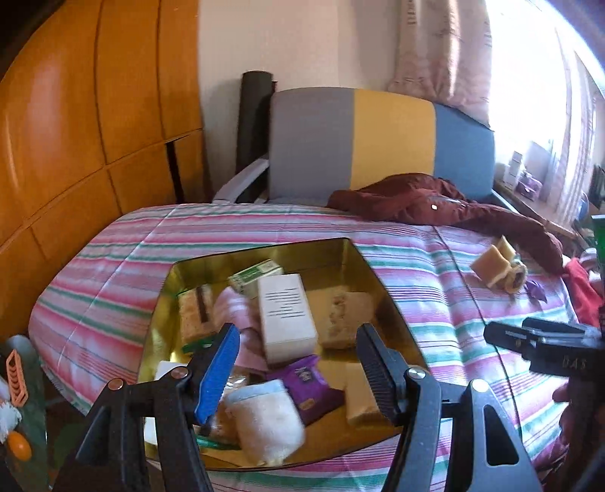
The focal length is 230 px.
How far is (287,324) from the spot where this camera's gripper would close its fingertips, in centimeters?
9.6

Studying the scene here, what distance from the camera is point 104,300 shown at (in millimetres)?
306

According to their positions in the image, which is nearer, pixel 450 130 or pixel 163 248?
pixel 163 248

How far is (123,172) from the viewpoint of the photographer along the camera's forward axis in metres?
0.668

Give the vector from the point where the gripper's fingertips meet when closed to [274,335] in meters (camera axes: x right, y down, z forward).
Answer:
(-0.021, 0.032, 0.081)

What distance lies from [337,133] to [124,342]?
1001 mm

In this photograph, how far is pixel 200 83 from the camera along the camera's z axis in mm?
979

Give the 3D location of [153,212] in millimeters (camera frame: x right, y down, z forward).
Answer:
(-416, -149, 569)

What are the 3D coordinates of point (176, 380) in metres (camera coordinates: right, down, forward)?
(-0.043, 0.041, 0.068)

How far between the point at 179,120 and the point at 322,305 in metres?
1.198

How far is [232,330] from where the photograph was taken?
109mm

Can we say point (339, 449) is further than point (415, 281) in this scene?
No

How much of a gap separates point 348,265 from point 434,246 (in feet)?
0.706

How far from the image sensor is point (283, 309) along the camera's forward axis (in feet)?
0.778

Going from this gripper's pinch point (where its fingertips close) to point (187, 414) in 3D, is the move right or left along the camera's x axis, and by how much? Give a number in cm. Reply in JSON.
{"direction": "left", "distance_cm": 3.5}

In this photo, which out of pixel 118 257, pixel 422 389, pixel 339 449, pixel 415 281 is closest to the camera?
pixel 422 389

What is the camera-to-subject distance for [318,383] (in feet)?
0.634

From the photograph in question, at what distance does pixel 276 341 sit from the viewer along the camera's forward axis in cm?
20.7

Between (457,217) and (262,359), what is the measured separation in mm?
526

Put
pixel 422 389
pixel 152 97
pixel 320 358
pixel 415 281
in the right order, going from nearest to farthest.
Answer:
pixel 422 389
pixel 320 358
pixel 415 281
pixel 152 97

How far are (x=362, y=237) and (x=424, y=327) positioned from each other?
0.218 metres

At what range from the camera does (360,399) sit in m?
0.158

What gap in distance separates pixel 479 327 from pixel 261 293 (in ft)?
1.017

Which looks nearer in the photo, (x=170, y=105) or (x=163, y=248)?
(x=163, y=248)

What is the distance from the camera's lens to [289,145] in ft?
3.056

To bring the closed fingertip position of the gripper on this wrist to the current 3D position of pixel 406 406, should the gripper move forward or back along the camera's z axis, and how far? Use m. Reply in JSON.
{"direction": "back", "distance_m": 0.069}

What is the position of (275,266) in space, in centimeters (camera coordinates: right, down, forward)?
(-3.1, 0.3, 32.9)
